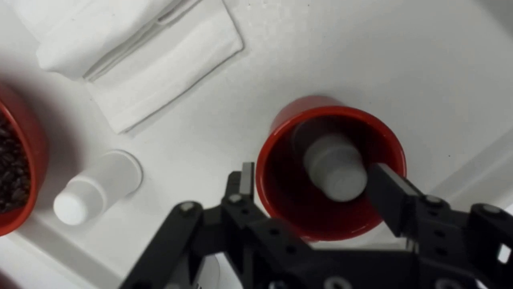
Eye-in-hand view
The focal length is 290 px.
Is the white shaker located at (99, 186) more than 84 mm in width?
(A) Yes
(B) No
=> (B)
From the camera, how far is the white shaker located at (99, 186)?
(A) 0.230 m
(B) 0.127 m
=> (A)
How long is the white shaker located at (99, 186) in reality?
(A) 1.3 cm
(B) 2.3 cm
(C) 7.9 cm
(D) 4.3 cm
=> (C)
